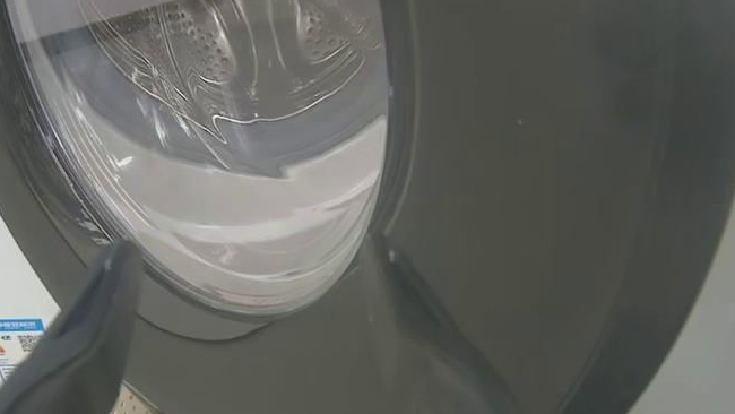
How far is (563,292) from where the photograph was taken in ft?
0.476

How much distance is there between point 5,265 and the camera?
504mm

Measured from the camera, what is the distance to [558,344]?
152mm

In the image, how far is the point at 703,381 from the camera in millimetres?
771

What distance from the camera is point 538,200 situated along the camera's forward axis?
0.456 ft

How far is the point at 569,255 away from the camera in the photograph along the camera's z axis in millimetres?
139

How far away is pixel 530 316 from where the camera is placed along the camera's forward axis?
0.152 metres

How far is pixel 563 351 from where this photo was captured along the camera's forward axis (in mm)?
152

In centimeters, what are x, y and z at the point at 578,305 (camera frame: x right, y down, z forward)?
(4.8, 2.3, 14.5)

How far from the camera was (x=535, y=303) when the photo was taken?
0.492 feet

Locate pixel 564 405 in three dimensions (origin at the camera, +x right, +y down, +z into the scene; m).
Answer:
(0.049, 0.050, 0.158)
